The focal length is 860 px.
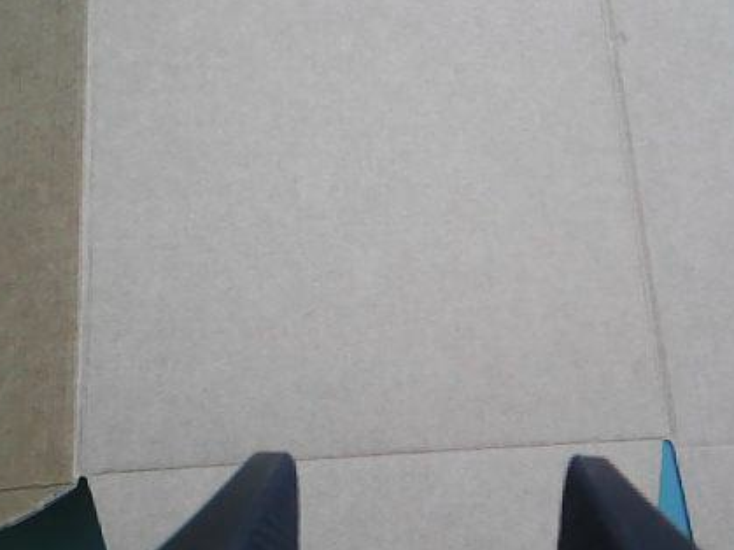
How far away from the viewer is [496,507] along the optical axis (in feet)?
0.869

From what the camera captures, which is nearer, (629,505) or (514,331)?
(629,505)

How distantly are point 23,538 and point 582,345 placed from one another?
0.633 ft

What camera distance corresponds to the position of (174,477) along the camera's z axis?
26.6 centimetres

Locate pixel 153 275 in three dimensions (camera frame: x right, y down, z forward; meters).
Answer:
(-0.069, 0.000, 0.287)

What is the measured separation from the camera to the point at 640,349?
284mm

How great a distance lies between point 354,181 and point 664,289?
11.4cm

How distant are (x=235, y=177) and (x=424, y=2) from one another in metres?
0.101

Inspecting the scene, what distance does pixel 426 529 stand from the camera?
10.26 inches

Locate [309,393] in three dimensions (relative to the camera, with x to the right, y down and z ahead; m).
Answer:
(-0.018, 0.037, 0.274)

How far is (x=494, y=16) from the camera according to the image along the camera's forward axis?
1.073ft

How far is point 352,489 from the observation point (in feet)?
0.864

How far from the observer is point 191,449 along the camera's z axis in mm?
267

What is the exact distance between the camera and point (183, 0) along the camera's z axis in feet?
1.116

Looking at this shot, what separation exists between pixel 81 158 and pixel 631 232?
19.1 centimetres

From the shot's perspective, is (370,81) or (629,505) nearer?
(629,505)

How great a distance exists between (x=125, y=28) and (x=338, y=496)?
0.193m

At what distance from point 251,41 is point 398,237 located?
99mm

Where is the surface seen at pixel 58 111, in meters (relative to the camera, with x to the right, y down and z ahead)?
(-0.109, -0.058, 0.317)

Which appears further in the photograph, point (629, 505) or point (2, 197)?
point (2, 197)

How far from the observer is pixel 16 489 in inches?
10.67
